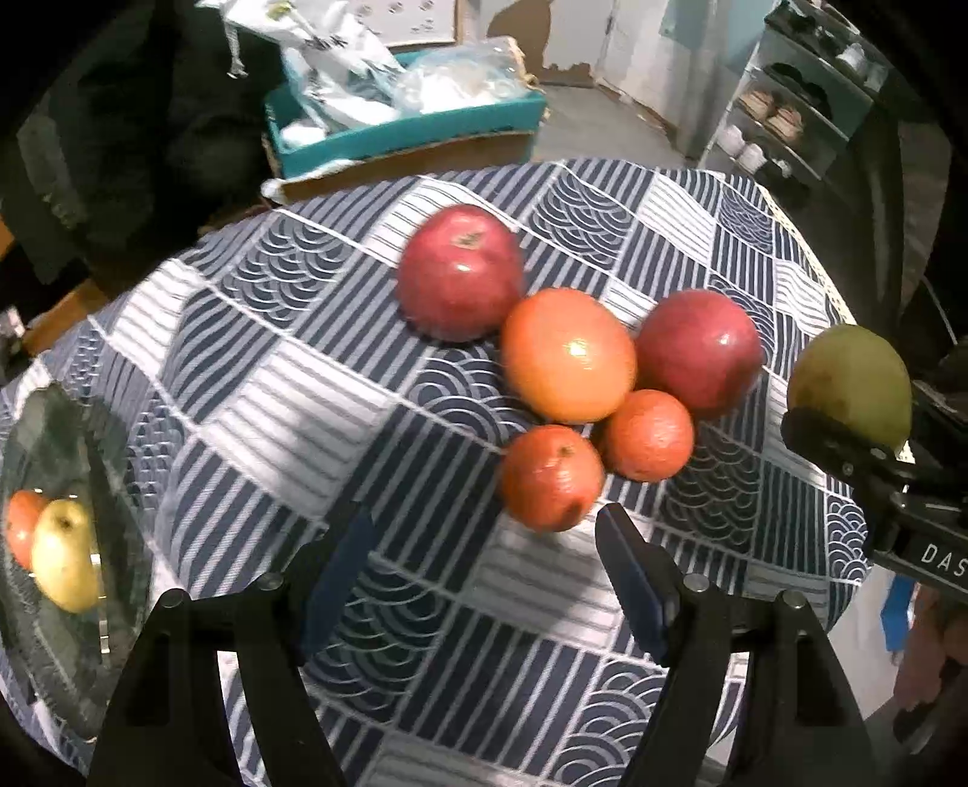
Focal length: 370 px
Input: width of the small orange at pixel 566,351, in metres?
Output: 0.064 m
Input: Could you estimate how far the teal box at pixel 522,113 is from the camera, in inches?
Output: 14.6 in
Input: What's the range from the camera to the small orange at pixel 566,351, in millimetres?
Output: 150 mm
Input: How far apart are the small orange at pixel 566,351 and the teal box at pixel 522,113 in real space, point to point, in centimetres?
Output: 42.4 cm
